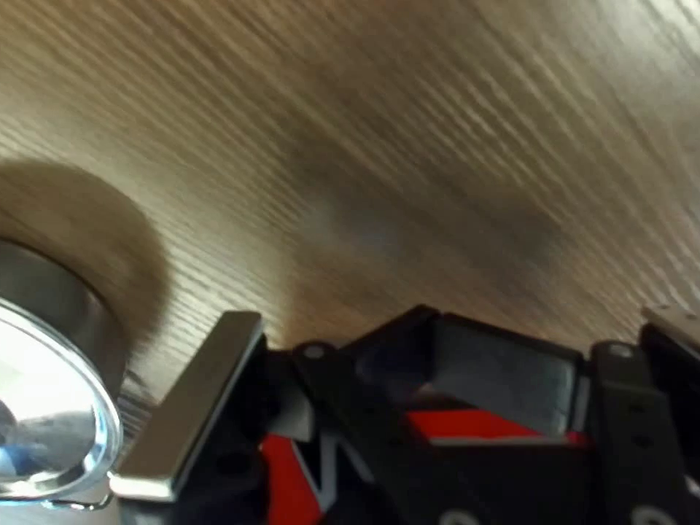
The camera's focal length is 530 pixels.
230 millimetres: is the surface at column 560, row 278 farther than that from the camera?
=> no
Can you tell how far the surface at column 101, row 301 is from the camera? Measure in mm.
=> 180
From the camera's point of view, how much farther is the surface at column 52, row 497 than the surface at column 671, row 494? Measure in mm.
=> 114
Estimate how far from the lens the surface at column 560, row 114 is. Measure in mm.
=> 142
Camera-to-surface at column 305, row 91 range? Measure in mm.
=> 139
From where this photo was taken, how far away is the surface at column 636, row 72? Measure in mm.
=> 136
